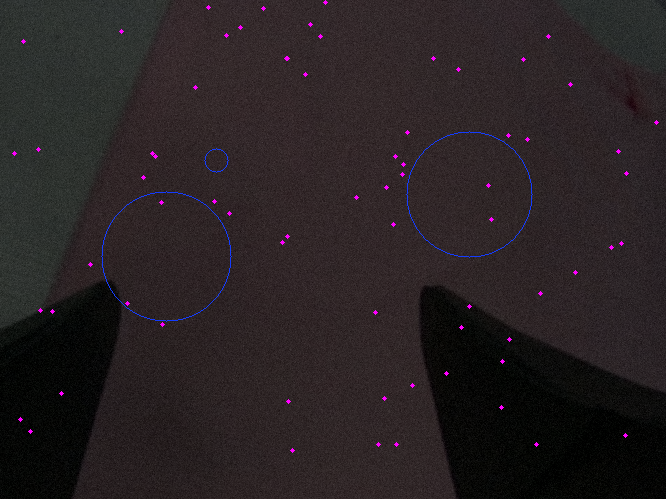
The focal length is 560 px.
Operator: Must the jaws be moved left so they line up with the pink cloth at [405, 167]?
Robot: nope
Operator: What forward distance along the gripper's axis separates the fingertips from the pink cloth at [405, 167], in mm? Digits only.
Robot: 164
